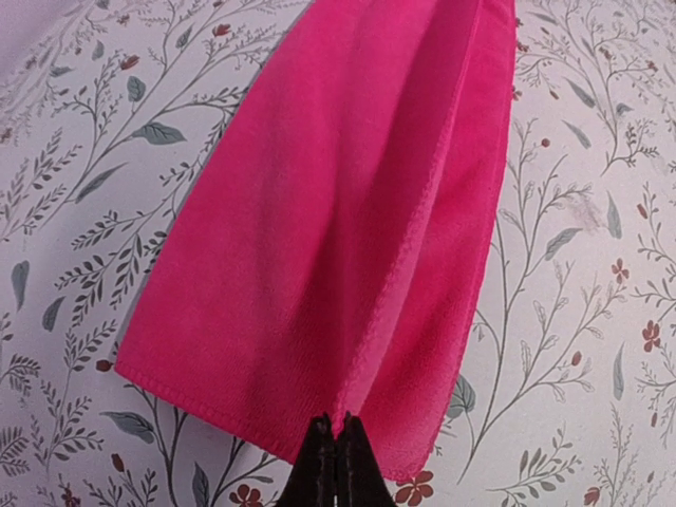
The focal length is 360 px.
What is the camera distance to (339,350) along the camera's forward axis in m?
0.14

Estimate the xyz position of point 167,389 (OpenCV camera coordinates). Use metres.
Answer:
(-0.077, 0.064, 0.144)

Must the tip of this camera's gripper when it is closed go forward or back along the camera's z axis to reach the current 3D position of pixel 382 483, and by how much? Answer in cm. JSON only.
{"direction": "back", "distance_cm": 3.2}

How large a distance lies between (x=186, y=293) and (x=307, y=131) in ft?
0.33

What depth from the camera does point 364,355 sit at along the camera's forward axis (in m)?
0.14

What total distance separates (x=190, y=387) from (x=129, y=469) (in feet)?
0.20

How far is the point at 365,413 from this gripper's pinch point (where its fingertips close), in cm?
4.9

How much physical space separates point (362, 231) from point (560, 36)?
0.849 feet

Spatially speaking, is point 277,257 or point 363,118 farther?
point 363,118

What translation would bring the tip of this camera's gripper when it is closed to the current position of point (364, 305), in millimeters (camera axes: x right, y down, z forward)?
(12, -29, 50)

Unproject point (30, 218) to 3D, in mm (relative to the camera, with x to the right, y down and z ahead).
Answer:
(-199, -20, 177)

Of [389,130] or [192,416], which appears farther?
[389,130]

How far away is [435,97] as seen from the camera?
0.18 m

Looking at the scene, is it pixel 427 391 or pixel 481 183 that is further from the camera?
pixel 481 183

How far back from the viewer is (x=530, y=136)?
19.2 cm

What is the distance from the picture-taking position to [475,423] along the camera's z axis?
0.14 meters

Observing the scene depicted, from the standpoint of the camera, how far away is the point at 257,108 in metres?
0.19

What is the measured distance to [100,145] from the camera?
19.2cm

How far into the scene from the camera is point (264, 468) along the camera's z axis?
0.14 m

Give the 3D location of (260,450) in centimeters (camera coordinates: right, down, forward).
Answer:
(-3.3, 9.0, 14.1)

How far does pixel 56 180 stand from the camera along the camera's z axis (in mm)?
185

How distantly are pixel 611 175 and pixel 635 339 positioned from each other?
0.346 feet

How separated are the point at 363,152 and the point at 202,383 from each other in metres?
0.13

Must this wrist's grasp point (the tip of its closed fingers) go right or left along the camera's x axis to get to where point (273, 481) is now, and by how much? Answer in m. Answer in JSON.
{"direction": "left", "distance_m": 0.028}

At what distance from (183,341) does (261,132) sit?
112 mm
